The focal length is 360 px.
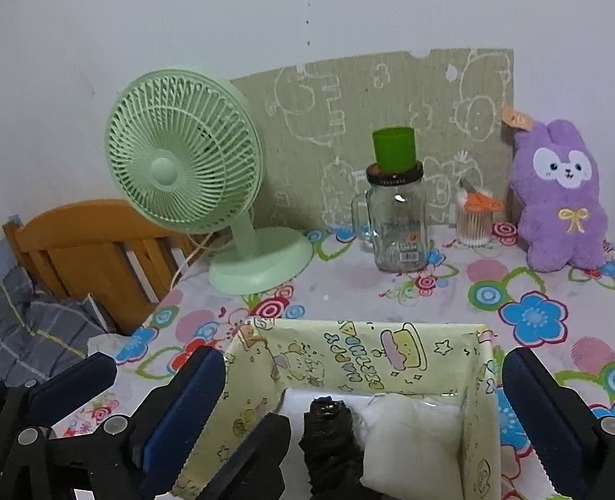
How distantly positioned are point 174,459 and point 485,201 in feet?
1.49

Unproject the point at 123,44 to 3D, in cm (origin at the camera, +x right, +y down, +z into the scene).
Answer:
(-37.2, -38.7, 53.5)

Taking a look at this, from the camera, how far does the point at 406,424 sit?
0.22 metres

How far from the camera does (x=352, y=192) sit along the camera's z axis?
0.58m

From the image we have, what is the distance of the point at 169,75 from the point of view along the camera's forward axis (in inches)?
12.90

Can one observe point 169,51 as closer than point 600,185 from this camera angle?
No

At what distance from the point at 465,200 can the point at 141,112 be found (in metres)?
0.43

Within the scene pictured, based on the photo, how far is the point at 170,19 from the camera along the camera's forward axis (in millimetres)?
493

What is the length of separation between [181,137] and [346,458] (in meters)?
0.34

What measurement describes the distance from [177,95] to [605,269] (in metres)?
0.57

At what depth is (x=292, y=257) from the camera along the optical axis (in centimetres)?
53.1

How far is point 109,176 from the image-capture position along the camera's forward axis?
2.303ft

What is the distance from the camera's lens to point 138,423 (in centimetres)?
7.4

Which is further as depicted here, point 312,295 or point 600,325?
point 312,295

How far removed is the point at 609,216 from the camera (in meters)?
0.45

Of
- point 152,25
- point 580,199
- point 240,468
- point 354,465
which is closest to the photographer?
point 240,468

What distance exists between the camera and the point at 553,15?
33.1 cm

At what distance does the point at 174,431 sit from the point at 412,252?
0.40 m

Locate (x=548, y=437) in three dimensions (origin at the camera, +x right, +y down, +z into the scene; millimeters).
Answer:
(60, 50, 67)

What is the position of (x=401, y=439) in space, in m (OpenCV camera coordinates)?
(0.059, 0.127, 0.207)

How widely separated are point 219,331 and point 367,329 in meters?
0.25

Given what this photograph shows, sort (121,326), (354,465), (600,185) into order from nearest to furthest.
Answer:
(354,465), (600,185), (121,326)
